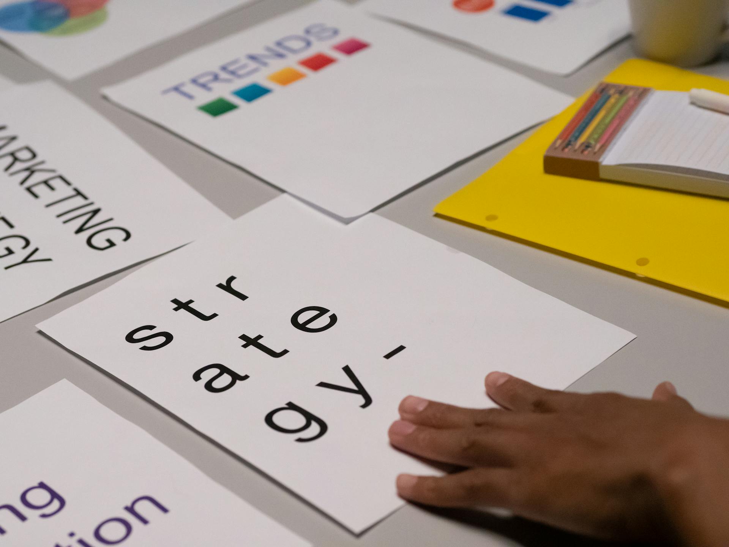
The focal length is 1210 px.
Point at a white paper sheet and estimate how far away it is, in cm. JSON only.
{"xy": [336, 340], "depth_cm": 74.7}
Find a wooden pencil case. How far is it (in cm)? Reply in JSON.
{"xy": [593, 130], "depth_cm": 86.5}
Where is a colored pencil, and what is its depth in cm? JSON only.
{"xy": [579, 116], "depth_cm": 88.5}
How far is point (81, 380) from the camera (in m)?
0.746
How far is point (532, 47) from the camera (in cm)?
102.3
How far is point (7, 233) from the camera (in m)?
0.869
